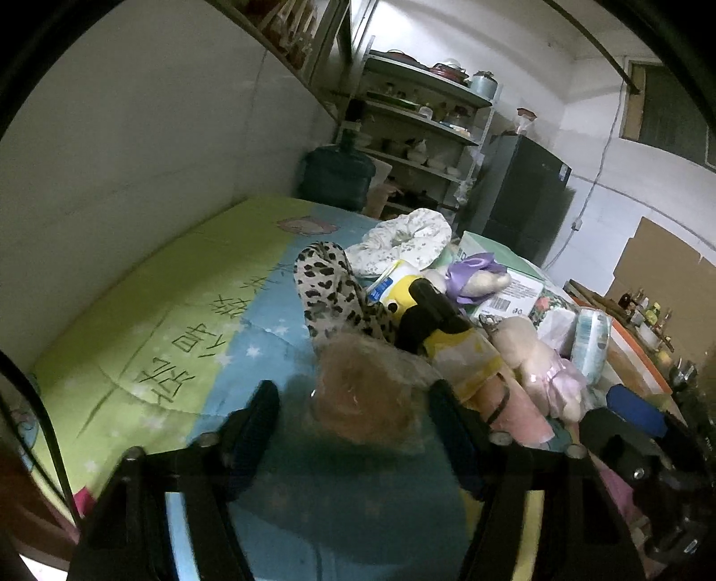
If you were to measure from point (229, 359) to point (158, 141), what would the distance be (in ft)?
0.655

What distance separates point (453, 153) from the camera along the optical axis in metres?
1.859

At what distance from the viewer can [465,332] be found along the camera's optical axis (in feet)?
0.480

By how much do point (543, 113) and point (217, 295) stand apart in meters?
2.994

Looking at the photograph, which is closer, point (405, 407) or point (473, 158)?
point (405, 407)

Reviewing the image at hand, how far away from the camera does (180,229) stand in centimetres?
24.7

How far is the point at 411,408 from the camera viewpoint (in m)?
0.102

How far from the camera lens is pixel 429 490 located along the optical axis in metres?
0.101

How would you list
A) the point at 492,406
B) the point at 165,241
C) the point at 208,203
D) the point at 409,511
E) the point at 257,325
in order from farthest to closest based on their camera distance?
the point at 208,203 → the point at 165,241 → the point at 257,325 → the point at 492,406 → the point at 409,511

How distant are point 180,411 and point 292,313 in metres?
0.104

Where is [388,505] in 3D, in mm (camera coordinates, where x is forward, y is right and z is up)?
(92, 13, -80)

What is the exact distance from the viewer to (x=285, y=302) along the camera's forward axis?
0.646ft

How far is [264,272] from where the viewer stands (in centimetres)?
22.2

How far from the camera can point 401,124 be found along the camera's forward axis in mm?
1740

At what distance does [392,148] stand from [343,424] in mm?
2081

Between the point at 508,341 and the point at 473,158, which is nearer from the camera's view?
the point at 508,341

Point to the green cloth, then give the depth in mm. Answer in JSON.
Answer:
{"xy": [147, 339], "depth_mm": 126}

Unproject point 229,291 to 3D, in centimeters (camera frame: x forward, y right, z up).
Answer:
(18.8, -9.3, 1.5)
